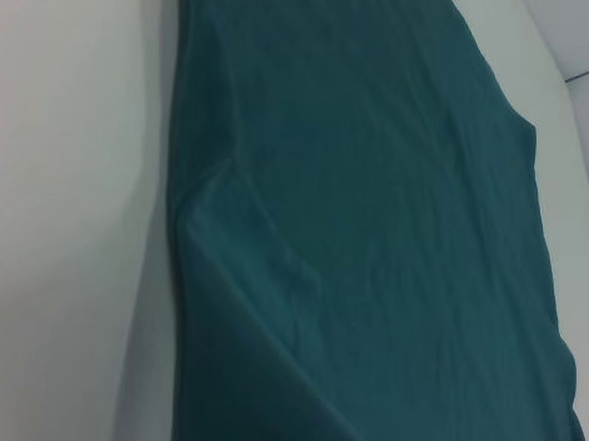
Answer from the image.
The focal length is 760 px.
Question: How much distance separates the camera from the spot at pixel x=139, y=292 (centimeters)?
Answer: About 23.8 cm.

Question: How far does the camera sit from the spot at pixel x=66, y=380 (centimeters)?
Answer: About 20.3 cm.

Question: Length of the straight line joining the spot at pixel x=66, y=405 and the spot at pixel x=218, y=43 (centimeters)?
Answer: About 16.2 cm.

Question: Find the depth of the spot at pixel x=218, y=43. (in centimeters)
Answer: About 30.5 cm.

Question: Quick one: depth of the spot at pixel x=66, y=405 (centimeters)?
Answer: About 20.1 cm.

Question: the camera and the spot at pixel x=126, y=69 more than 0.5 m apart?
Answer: No.

